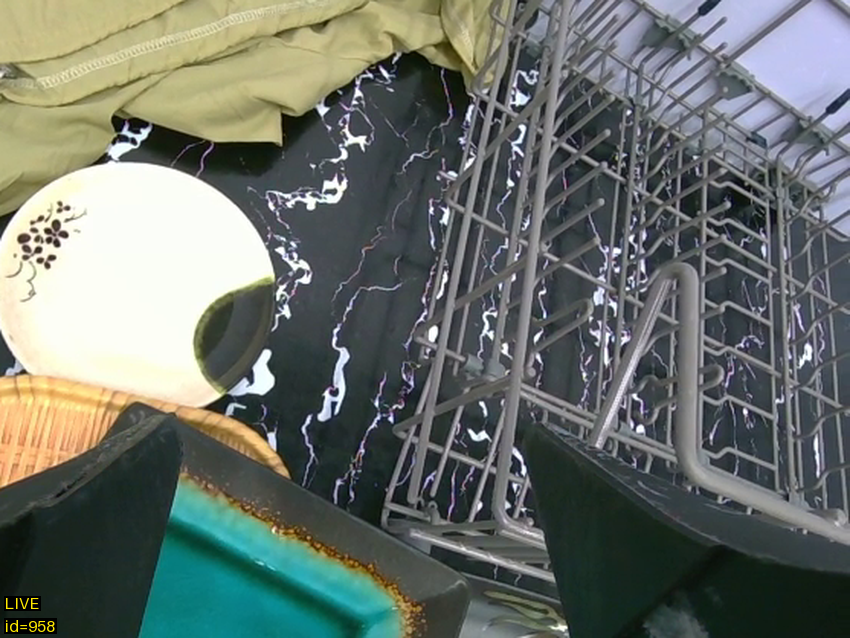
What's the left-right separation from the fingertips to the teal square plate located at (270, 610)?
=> Left by 1.8 inches
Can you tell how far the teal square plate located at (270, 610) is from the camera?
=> 11.7 inches
